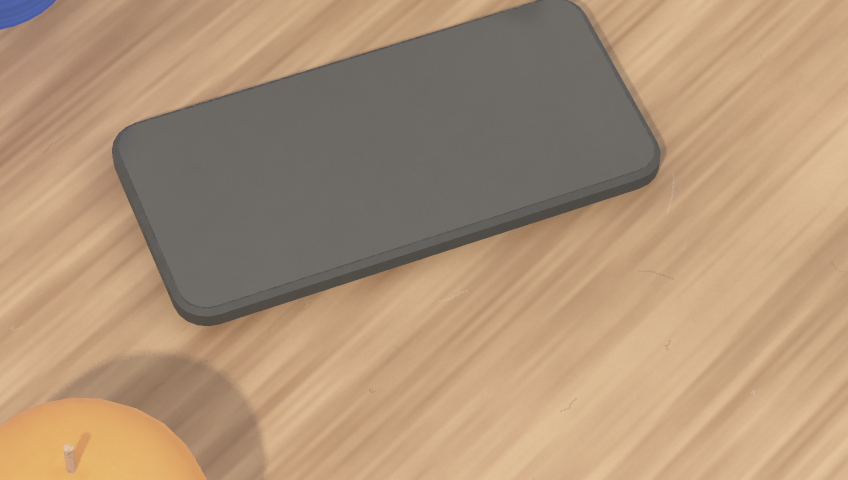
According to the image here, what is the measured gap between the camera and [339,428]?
820 millimetres

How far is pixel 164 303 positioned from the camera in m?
0.842

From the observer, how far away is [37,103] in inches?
34.76

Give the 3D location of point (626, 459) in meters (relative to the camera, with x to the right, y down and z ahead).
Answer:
(0.056, 0.061, 0.816)

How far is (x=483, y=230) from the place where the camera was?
2.795 feet

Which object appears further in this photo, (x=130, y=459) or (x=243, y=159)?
(x=243, y=159)

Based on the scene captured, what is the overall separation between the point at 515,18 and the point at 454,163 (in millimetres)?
58

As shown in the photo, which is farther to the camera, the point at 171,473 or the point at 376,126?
the point at 376,126

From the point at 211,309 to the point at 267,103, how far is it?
0.075 m

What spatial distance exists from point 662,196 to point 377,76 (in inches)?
3.64

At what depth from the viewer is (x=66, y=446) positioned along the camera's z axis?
0.726 m

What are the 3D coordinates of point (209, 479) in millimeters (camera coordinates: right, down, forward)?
(-59, 66, 809)

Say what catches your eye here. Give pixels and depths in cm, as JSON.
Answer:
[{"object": "phone", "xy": [382, 160], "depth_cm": 86.3}]

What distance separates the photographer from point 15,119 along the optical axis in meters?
0.879

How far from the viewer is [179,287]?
83.6cm

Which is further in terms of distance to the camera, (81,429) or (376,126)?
(376,126)

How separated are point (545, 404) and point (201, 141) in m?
0.131

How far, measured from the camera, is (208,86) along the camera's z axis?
88.8 cm
